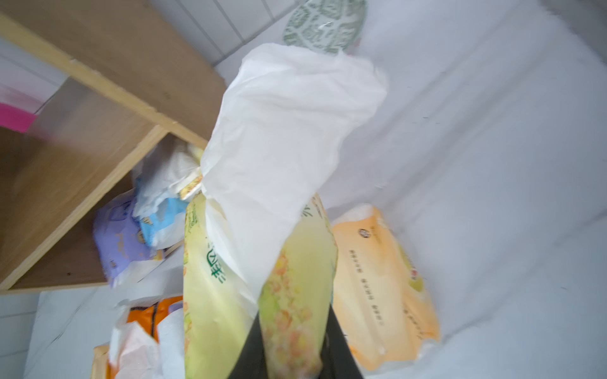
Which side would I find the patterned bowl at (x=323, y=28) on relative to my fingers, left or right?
Right
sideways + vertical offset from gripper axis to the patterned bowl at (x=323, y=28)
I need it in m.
Right: 0.039 m, up: 0.153 m
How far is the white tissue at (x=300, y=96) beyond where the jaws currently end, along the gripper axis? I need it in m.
0.047 m
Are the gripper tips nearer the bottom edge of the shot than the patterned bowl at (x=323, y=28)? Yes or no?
Yes
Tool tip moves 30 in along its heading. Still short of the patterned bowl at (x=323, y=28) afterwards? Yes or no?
No
